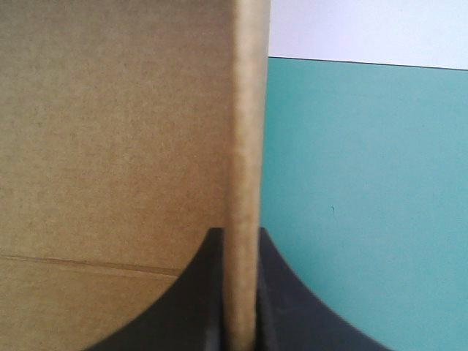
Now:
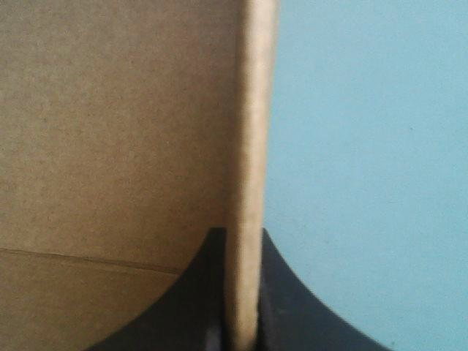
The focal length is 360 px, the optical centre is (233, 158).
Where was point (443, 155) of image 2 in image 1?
[351, 221]
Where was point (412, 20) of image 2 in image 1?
[325, 128]
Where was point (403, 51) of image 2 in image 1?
[318, 150]
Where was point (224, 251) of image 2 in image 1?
on the gripper
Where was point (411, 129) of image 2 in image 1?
[325, 203]
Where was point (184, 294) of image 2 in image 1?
on the gripper
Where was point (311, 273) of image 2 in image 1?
hidden
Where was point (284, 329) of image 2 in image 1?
on the gripper
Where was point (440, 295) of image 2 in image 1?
hidden
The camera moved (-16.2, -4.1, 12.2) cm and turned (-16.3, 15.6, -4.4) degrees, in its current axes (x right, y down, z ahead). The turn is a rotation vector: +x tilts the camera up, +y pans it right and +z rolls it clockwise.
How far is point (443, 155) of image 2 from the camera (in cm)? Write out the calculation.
Same point in image 1: (351, 221)
Lens distortion: small
Corrected for the turn = (351, 221) rotated by (16.3, -15.6, 4.4) degrees = (247, 121)
Shift in x = 247 - 443 = -196 px
Pixels from centre = 247 - 233 = 14 px
Depth = (focal length * move right - pixels from centre * move ahead) / shift = (360 * (-16.2) - 14 * 12.2) / (-196) = (-5832 - 170.8) / (-196) = -6002.8 / (-196) = 30.6 cm
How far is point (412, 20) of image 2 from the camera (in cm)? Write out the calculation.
Same point in image 1: (325, 128)
Lens distortion: small
Corrected for the turn = (325, 128) rotated by (16.3, -15.6, 4.4) degrees = (233, 26)
Shift in x = 233 - 412 = -179 px
Pixels from centre = 233 - 233 = 0 px
Depth = (focal length * move right - pixels from centre * move ahead) / shift = (360 * (-16.2) - 0 * 12.2) / (-179) = (-5832 - 0) / (-179) = -5832 / (-179) = 32.6 cm
